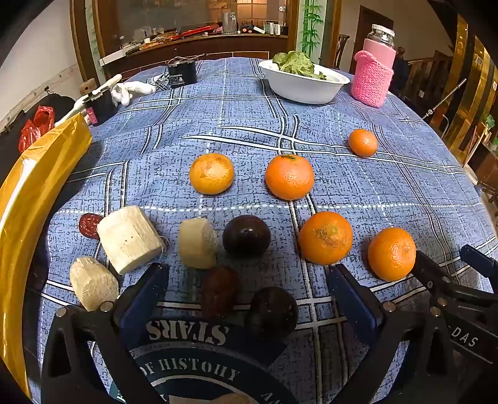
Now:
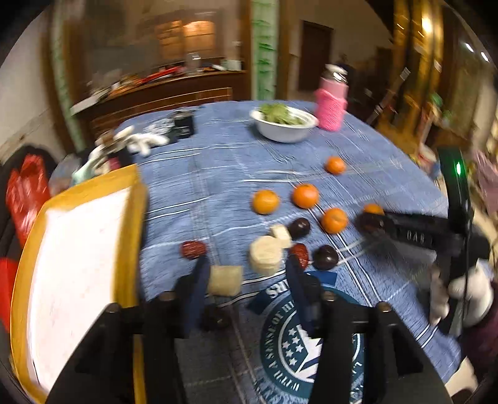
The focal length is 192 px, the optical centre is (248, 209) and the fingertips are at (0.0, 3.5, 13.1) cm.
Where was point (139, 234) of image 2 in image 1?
[53, 196]
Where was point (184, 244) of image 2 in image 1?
[87, 216]
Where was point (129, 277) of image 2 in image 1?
[20, 243]
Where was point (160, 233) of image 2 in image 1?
[73, 197]
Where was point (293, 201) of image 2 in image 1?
[265, 181]
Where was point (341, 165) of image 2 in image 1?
[372, 145]
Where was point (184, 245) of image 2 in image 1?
[87, 217]
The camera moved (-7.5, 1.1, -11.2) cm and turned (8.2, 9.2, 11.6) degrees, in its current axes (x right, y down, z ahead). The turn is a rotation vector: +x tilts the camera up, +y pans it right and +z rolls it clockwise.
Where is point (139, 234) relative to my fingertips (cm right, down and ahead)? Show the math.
Match in image 1: (53, 196)
Lens distortion: too large to triangulate
Depth by eye: about 18.2 cm
Right of the camera: about -11.8 cm
Down from the camera: about 2.8 cm
From the fingertips = (right, down, depth) - fingertips = (-11.8, 2.8, 18.2) - (0.0, 3.5, 13.1) = (-11.8, -0.7, 5.1) cm
Between the fingers? no
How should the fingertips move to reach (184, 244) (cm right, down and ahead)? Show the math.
Match in image 1: (87, 216)
Lens distortion: too large to triangulate
Depth by eye: about 20.0 cm
Right of the camera: about -7.0 cm
Down from the camera: about 3.9 cm
From the fingertips = (right, down, depth) - fingertips = (-7.0, 3.9, 20.0) - (0.0, 3.5, 13.1) = (-7.0, 0.4, 6.9) cm
Between the fingers? no
